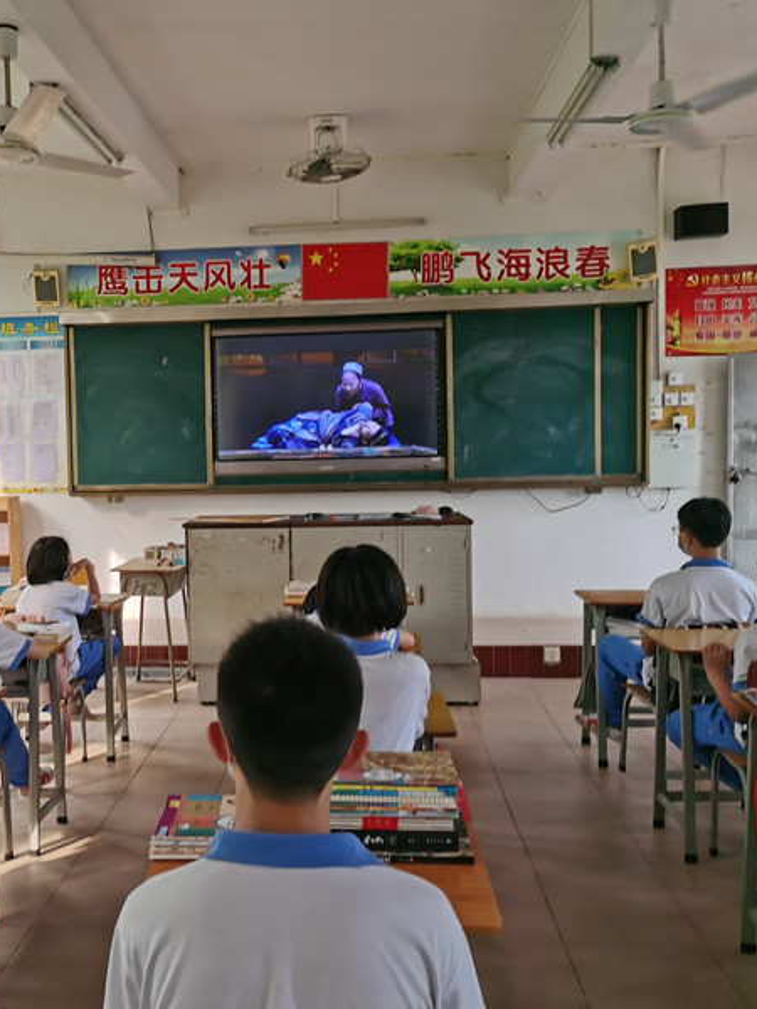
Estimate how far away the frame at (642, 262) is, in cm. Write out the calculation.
Edges: (643, 239), (643, 281)
True size ≈ 28.5 cm
Size in pixels = 281 - 239 = 42 px
Focal length ≈ 1050 px
Distance = focal length · true size / size in pixels = 1050 · 28.5 / 42 = 712.5 cm
